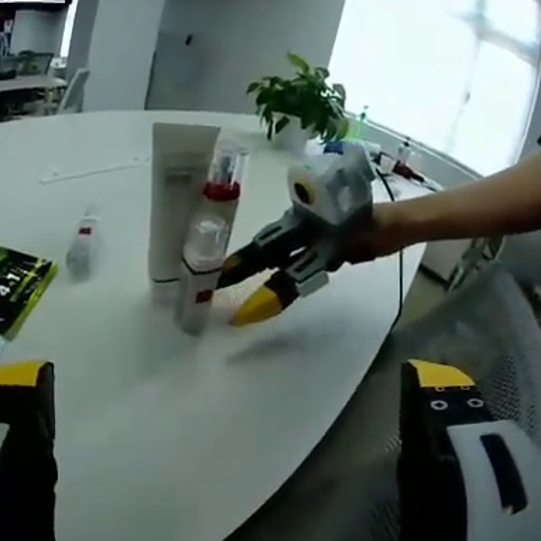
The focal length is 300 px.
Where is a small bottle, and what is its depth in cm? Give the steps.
Location: (209, 235)
Opposite edges: (181, 269), (218, 278)
Apparent size = sqrt((218 - 181)^2 + (278 - 269)^2) = 38 px
Real size ≈ 3.2 cm
Depth = focal length * real size / apparent size = 300 * 3.2 / 38 = 25.3 cm
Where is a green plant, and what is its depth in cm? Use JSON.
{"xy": [302, 96], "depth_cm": 93.7}
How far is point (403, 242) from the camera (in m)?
0.295
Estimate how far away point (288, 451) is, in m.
0.193
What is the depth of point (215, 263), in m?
0.246
